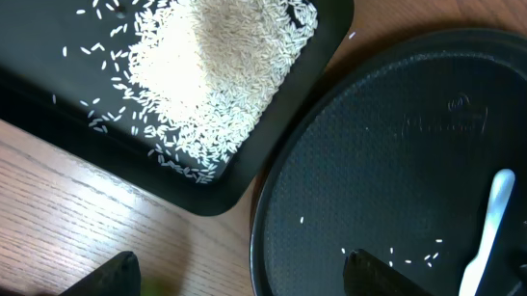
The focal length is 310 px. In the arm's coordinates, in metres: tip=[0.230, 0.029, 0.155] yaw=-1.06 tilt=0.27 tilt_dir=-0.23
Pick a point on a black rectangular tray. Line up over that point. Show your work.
Black rectangular tray: at (6, 23)
Where the gripper would land: (203, 147)
Gap right in the image ~ -0.129 m
Gap up in the image ~ 0.088 m
Image right, in the arm's axes = (cos(yaw), sin(yaw)) = (cos(-1.06), sin(-1.06)) = (0.489, -0.872)
Image up, in the arm's axes = (-sin(yaw), cos(yaw)) = (0.872, 0.489)
Move = gap right * image right + gap up * image up = -0.129 * (0.489, -0.872) + 0.088 * (0.872, 0.489) = (0.014, 0.156) m
Target = tip + move = (0.230, 0.029) + (0.014, 0.156) = (0.244, 0.185) m
Length of the move = sqrt(0.014**2 + 0.156**2) = 0.157 m
Lined up before moving (within 0.02 m)? 0.157 >= 0.02, so no
